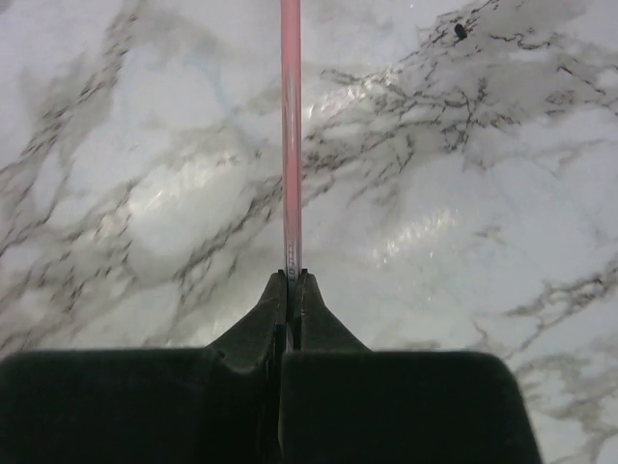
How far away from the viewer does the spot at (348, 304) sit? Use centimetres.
20.4 centimetres
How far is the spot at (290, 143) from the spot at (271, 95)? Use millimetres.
24 millimetres
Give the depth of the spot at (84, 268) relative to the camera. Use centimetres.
19.5 centimetres
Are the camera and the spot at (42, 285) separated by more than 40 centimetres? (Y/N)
N
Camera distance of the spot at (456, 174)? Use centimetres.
19.0 centimetres
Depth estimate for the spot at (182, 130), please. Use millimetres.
181 millimetres
